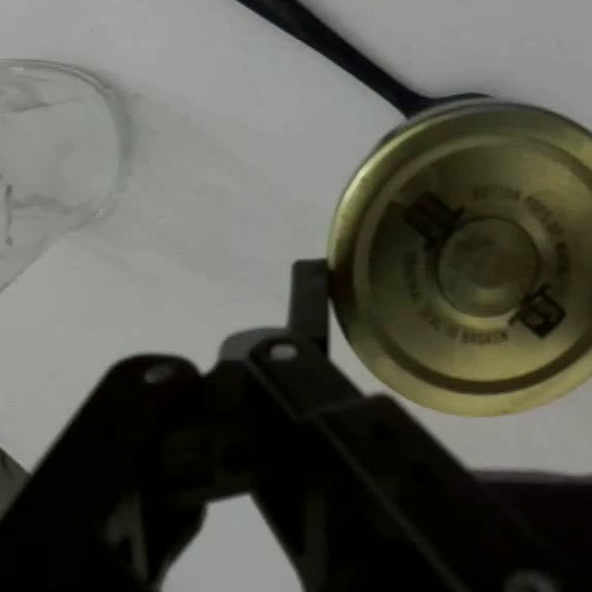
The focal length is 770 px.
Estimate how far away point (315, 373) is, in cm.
11.7
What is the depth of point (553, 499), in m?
0.09
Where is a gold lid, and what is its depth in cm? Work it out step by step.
Pixel: (486, 258)
Edges: (488, 101), (488, 414)
Span in the image = 414 - 101 = 313 px
Actual span ≈ 6.5 cm
Depth = focal length · actual span / span in the image = 770 · 6.5 / 313 = 16.0 cm
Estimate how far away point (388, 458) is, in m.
0.09
